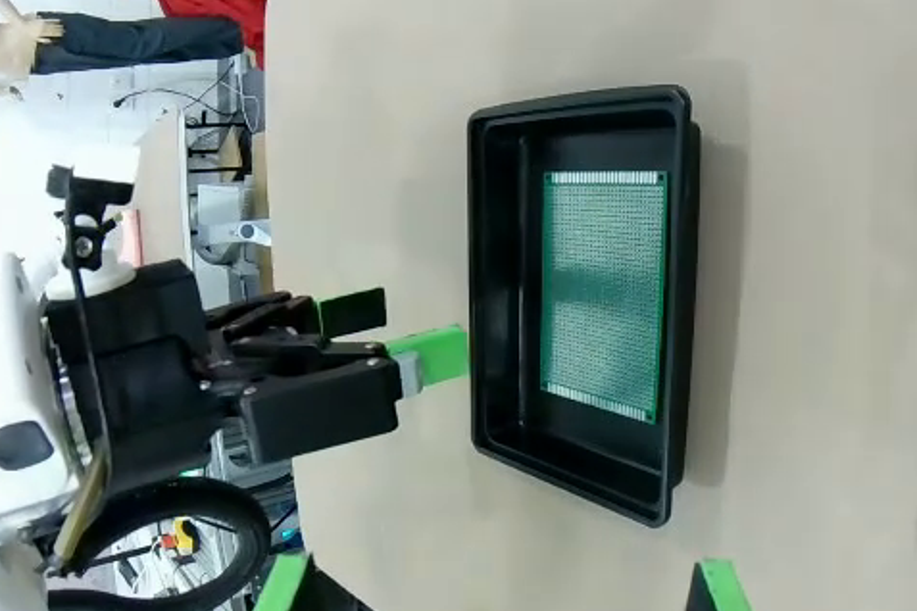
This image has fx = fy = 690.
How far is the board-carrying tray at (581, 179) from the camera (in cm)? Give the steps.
Physical size ≈ 18.9 cm
Edge pixels: (583, 95), (583, 496)
Size in the image = 496 - 95 = 401 px
Distance = focal length · physical size / size in the image = 690 · 18.9 / 401 = 32.5 cm
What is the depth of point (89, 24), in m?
2.110
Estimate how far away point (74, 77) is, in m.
2.501
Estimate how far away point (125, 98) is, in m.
2.699
